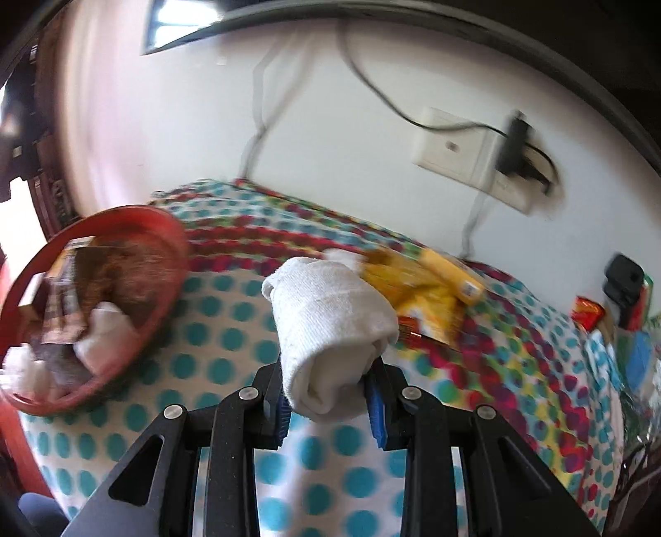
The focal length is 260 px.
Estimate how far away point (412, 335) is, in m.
0.234
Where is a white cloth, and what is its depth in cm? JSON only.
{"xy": [334, 323], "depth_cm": 8.7}
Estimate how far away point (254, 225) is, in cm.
34.8
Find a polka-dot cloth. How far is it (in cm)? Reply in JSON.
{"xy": [329, 481], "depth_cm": 13.3}
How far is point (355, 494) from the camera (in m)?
0.128
